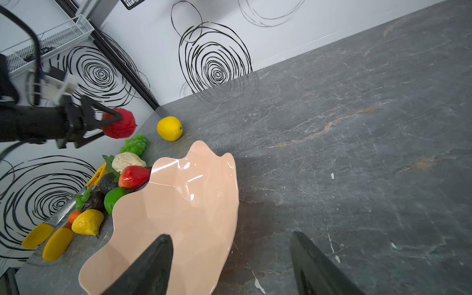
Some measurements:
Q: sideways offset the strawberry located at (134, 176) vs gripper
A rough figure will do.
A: Approximately 24 cm to the left.
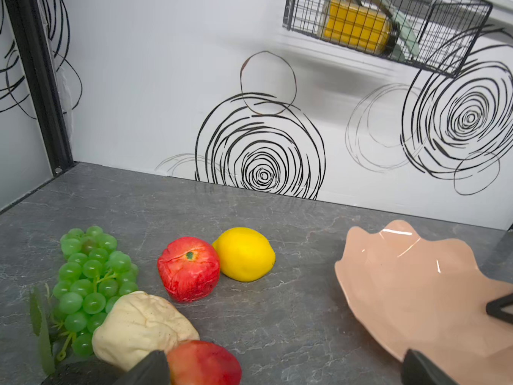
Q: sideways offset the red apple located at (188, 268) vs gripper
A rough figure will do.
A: Approximately 10 cm to the left.
